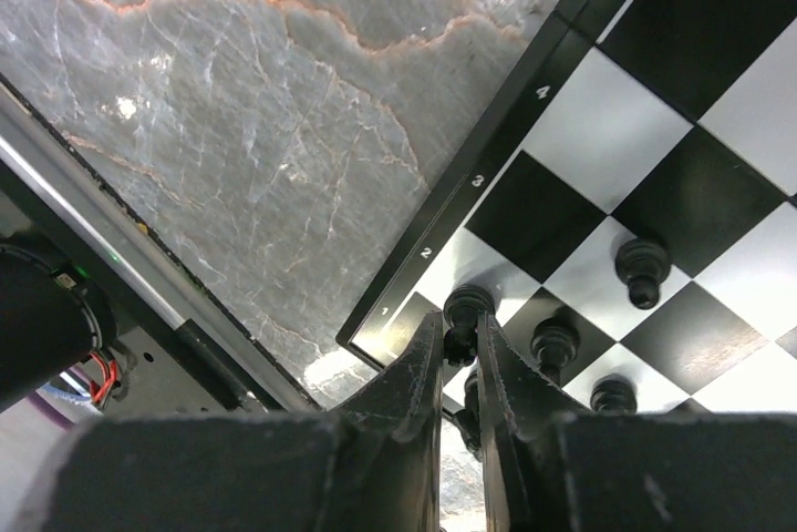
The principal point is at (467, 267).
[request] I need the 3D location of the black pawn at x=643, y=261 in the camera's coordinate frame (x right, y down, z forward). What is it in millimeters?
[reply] (49, -2, 133)
